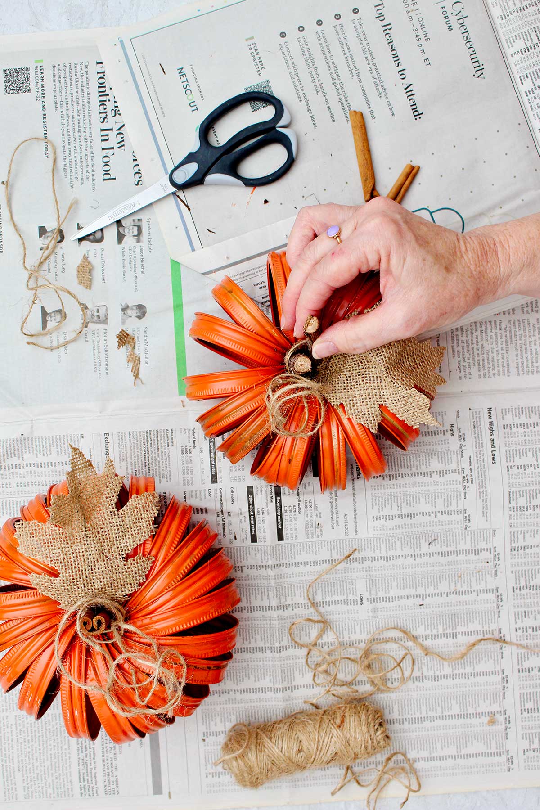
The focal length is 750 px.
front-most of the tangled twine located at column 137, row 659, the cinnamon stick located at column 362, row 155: tangled twine
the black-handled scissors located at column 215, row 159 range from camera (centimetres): 58
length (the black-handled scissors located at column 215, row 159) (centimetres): 20
